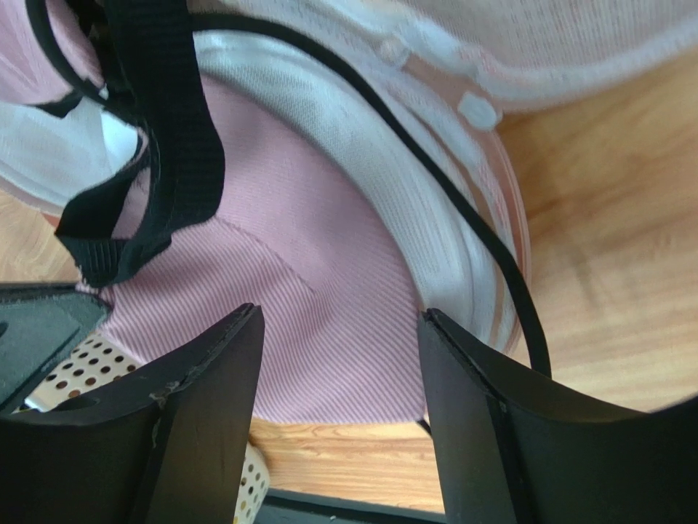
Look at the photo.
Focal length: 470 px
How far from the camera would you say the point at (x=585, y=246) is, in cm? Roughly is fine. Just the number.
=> 14
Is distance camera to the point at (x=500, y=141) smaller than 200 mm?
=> yes
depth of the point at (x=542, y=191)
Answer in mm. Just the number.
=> 133
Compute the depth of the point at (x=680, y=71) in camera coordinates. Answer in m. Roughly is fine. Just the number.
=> 0.10
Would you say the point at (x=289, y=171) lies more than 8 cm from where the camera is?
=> yes
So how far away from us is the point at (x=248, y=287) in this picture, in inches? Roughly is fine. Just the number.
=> 7
